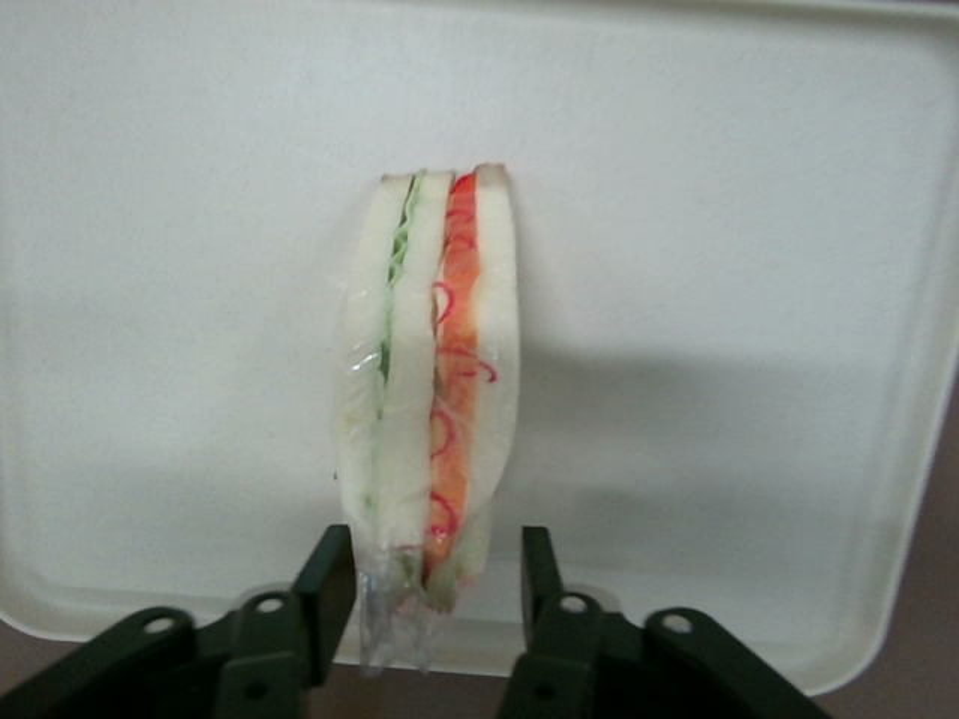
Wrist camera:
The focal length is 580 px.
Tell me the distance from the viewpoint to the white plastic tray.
Approximately 8.4 inches.
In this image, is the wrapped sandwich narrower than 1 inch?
No.
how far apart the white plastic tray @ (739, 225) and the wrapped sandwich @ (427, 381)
Approximately 5.4 inches.
